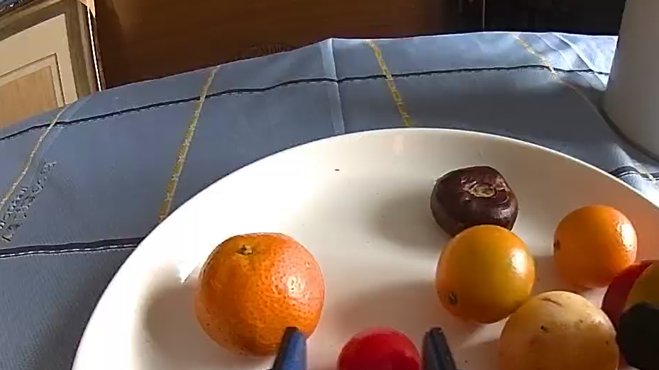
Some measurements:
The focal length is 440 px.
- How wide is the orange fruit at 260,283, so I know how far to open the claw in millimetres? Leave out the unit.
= 44
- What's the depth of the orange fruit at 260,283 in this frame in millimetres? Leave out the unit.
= 136
